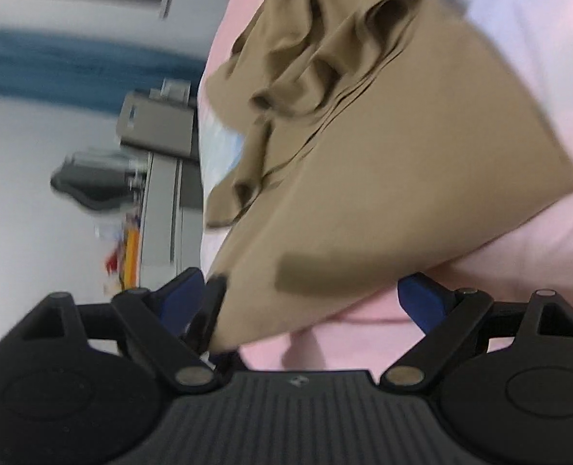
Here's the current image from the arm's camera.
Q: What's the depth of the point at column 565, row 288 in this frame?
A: approx. 9.5cm
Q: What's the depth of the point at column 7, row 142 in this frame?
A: approx. 162.8cm
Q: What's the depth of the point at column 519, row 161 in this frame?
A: approx. 10.5cm
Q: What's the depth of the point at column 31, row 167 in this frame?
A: approx. 163.5cm
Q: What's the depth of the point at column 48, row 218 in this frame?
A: approx. 157.3cm
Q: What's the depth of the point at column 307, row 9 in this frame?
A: approx. 23.9cm
